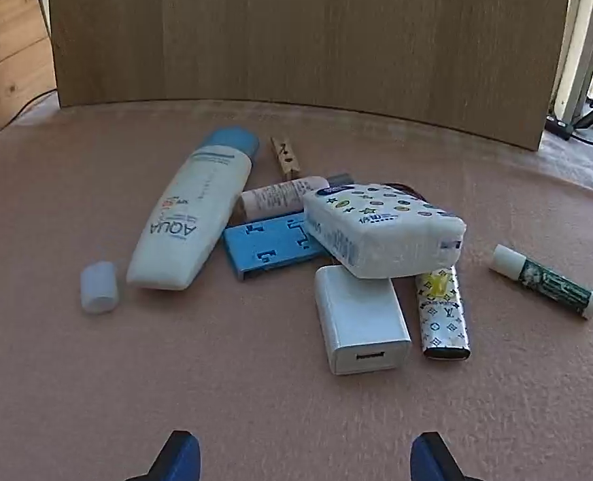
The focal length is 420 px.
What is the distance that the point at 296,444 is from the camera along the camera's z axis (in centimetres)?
15.3

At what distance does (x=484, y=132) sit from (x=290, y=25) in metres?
0.203

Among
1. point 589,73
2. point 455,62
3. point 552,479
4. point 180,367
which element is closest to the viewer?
point 552,479

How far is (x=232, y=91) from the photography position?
1.348 ft

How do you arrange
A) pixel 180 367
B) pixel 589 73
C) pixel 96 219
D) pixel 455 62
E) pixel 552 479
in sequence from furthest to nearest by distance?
pixel 589 73 > pixel 455 62 > pixel 96 219 > pixel 180 367 > pixel 552 479

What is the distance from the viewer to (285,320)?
7.92 inches

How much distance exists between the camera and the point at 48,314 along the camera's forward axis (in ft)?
0.688

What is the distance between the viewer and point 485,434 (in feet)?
0.497

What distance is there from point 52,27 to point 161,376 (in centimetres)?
48.2

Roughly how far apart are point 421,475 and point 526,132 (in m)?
0.350

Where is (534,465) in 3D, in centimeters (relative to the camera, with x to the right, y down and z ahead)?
(10.3, 9.0, 13.8)

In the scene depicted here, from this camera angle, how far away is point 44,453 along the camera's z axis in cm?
14.7

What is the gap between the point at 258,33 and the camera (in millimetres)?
373

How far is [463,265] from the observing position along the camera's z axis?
8.95 inches

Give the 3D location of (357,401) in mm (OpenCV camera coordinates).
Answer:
(26, 68, 167)

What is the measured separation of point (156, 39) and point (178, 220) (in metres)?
0.287

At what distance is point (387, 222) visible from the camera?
6.80 inches

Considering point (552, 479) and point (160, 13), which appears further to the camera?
point (160, 13)

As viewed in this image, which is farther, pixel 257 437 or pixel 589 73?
pixel 589 73

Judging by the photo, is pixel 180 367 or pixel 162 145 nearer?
pixel 180 367

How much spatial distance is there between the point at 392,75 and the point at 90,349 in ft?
1.076

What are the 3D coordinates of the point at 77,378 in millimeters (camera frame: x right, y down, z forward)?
(-109, 63, 178)

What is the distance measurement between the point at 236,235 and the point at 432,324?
0.385 feet
